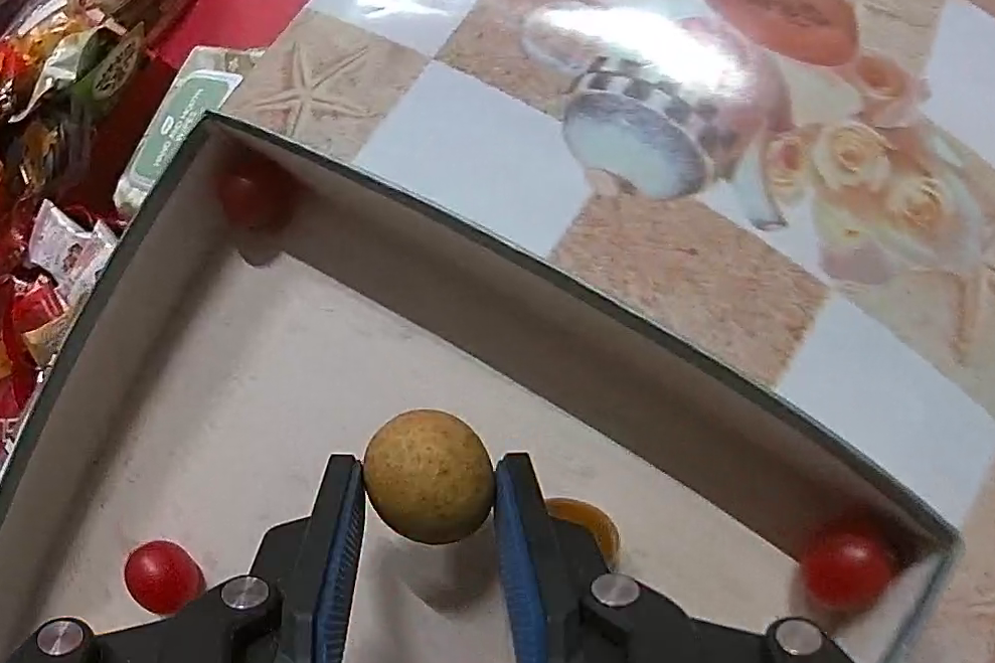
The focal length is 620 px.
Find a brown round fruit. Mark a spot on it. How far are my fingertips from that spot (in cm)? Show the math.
Where the fingertips would meet: pixel (430, 491), depth ≈ 12.9 cm
Brown round fruit: pixel (427, 467), depth ≈ 11.3 cm
Ahead = object depth - fingertip depth = 11.3 - 12.9 = -1.6 cm
Right of the fingertips ≈ -0.1 cm
Down from the fingertips ≈ -0.9 cm
Total distance = sqrt(ahead^2 + right^2 + down^2) = sqrt((-1.6)^2 + (-0.1)^2 + (-0.9)^2) = 1.8 cm
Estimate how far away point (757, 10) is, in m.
0.149
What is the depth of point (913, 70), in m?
0.129
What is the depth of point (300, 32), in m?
0.202
